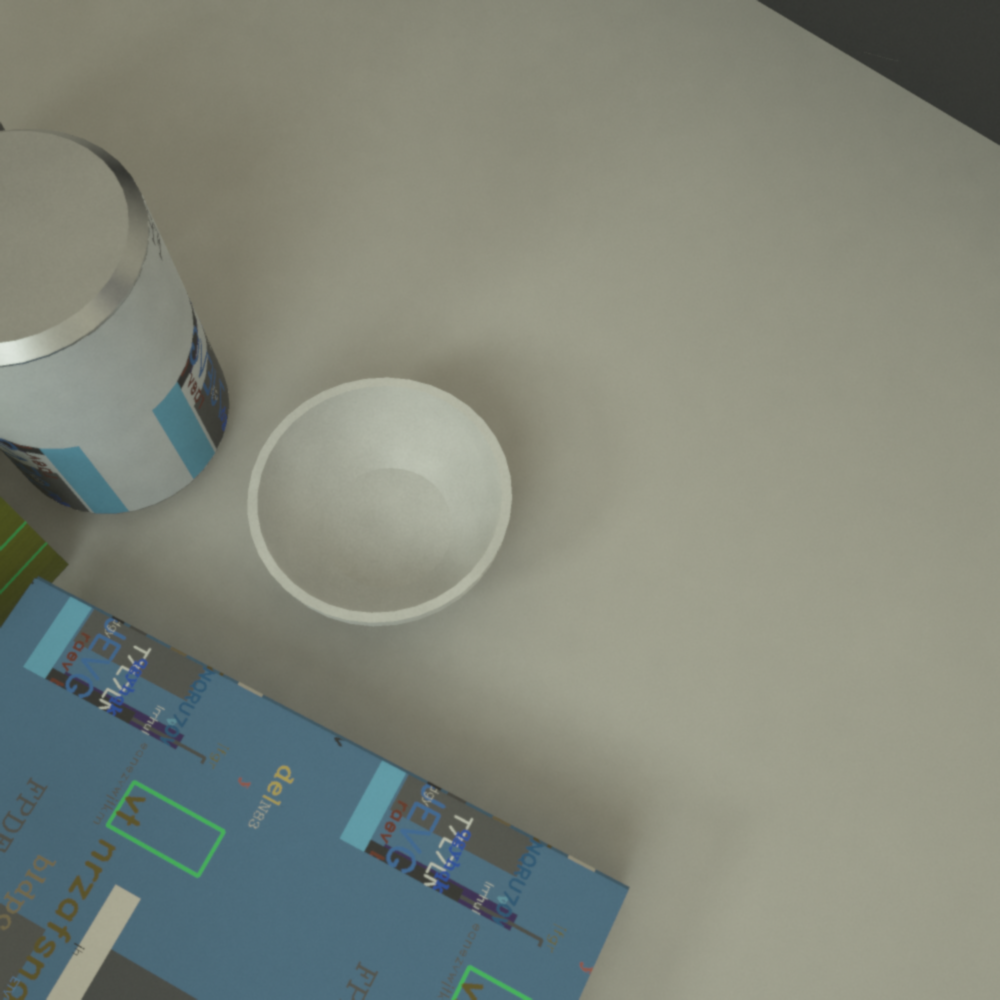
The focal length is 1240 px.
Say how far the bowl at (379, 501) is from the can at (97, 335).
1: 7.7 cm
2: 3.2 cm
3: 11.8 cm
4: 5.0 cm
3
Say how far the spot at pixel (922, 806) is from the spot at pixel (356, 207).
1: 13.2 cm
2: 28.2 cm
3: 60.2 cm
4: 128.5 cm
2
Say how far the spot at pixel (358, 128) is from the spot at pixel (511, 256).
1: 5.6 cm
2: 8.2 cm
2
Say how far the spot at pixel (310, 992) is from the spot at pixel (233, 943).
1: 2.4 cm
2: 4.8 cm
1
